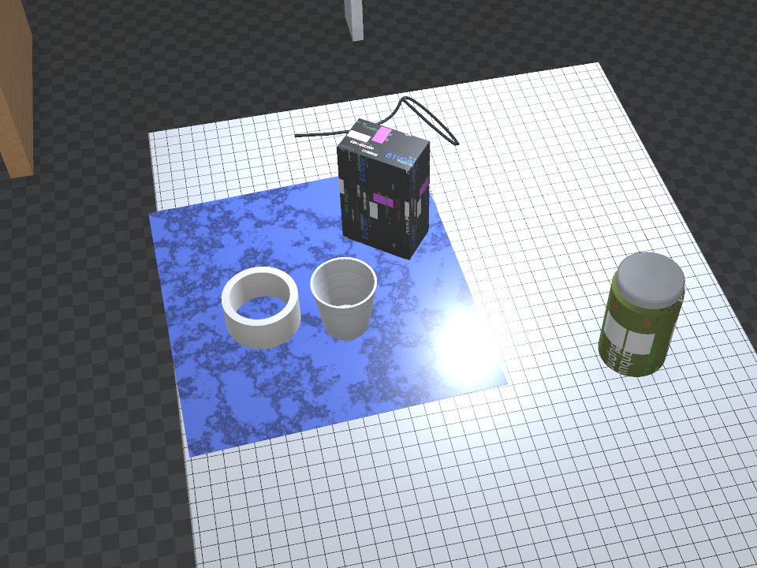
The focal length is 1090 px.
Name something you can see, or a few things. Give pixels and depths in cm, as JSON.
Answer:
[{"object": "box", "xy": [384, 188], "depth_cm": 136.6}]

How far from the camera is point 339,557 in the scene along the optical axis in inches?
46.39

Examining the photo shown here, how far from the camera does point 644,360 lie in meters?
1.288

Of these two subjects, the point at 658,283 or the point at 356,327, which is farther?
the point at 356,327

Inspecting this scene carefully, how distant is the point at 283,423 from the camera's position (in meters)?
1.290

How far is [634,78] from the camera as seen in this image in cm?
310.2

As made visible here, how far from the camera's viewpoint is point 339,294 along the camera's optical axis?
1385 mm

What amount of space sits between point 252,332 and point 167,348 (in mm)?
1238

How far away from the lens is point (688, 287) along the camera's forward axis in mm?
1409

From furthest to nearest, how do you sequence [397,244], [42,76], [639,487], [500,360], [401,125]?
[42,76], [401,125], [397,244], [500,360], [639,487]

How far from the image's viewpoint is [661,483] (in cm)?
122.7

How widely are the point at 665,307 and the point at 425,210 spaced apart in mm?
361

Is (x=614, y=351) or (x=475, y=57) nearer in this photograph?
(x=614, y=351)

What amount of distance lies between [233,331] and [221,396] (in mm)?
87

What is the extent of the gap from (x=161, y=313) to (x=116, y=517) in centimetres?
53.6

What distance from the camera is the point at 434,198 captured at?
1.523 metres

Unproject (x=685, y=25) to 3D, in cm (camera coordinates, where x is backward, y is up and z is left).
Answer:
(-325.2, 77.3, -91.9)

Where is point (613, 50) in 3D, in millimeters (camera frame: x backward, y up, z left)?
(-3184, 683, -687)
